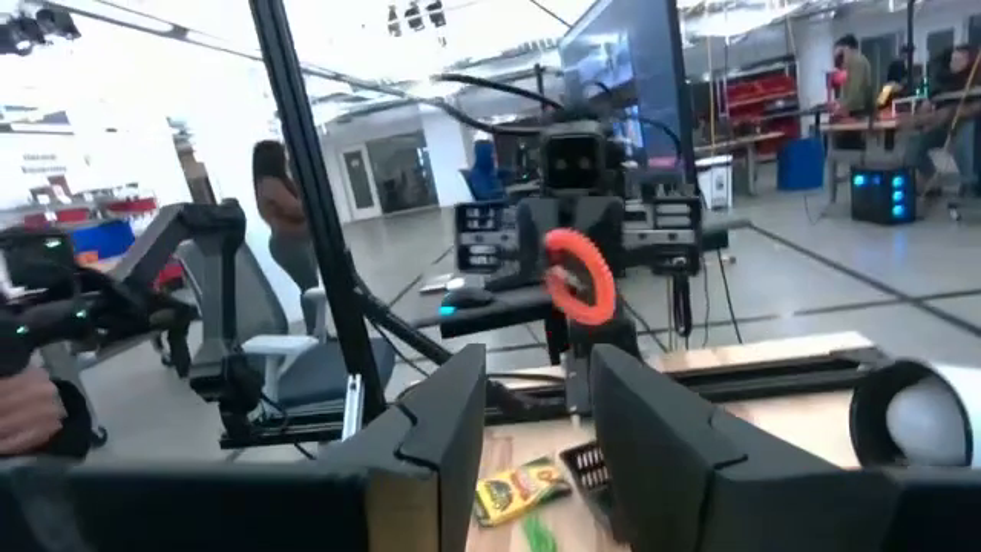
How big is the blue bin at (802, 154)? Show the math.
Physical size ≈ 54.2 cm
Edges: (800, 138), (800, 189)
Apparent size = 189 − 138 = 51 px
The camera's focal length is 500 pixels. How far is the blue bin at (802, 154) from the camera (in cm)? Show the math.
Depth = focal length × physical size ÷ apparent size = 500 × 54.2 ÷ 51 = 531.4 cm
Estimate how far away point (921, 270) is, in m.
3.18
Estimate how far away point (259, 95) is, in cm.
435.5
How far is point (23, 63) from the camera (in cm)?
414.0
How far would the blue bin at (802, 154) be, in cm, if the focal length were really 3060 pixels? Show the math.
Depth = focal length × physical size ÷ apparent size = 3060 × 54.2 ÷ 51 = 3252.0 cm
